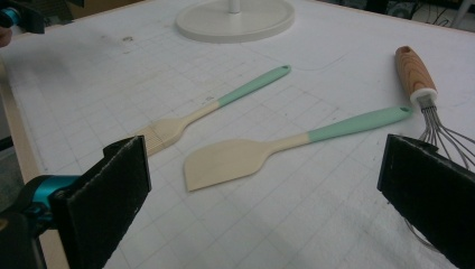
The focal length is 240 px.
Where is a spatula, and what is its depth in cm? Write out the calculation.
Position in the image: (231, 159)
Endpoints: (185, 171), (411, 111)
Size in the image = √((411 − 185)² + (171 − 111)²) = 234 px
True size ≈ 20.5 cm
Depth = focal length × true size / size in the image = 240 × 20.5 / 234 = 21.0 cm
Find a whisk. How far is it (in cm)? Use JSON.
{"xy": [447, 139], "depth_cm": 19.9}
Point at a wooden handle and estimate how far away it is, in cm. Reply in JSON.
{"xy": [415, 76], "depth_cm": 22.9}
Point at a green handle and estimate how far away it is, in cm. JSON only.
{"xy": [373, 120], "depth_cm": 21.1}
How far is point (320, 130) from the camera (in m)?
0.209
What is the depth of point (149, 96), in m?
0.272
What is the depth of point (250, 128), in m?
0.223
